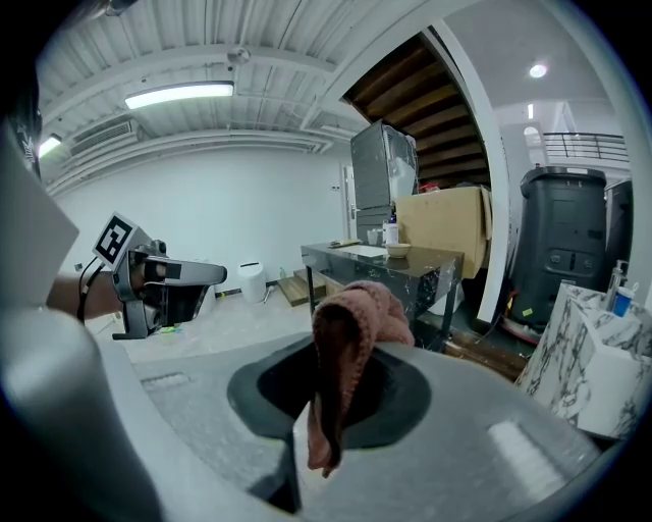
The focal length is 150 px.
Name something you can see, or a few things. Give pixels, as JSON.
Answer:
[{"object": "pinkish-brown cloth", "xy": [350, 335]}]

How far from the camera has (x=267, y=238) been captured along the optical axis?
2594 millimetres

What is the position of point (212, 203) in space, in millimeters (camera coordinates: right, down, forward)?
(-1888, -874, 2071)

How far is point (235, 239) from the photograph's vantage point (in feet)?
7.674

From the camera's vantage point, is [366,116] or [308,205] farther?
[308,205]

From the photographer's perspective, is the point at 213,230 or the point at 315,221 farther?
the point at 315,221

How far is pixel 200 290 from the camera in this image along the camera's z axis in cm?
17.6

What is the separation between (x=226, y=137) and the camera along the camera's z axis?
5.778 ft

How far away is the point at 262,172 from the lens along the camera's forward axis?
238.3 centimetres

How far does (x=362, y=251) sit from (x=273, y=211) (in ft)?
7.249

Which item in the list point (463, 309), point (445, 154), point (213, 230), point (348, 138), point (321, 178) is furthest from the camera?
point (321, 178)

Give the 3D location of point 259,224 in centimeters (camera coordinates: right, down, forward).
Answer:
(-120.9, -56.4, 249.6)

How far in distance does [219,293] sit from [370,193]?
2.758 m

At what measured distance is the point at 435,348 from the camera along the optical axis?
2.395 feet

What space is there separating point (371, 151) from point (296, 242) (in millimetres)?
1997

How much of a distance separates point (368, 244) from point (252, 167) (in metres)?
2.446

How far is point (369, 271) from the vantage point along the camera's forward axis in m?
0.590

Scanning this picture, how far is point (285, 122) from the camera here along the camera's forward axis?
2.122m
